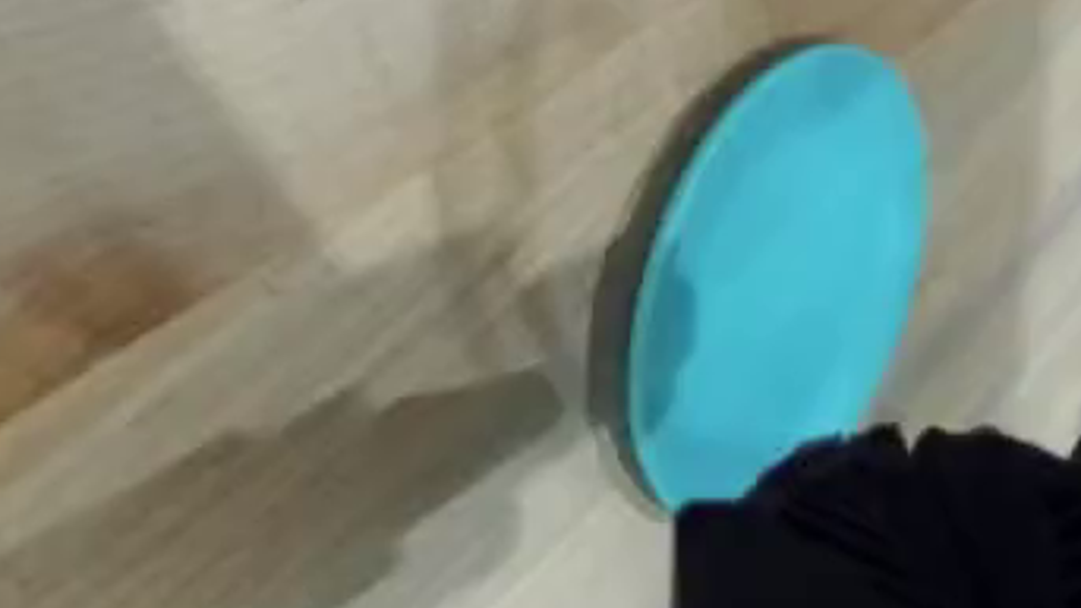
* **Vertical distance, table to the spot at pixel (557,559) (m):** 0.00
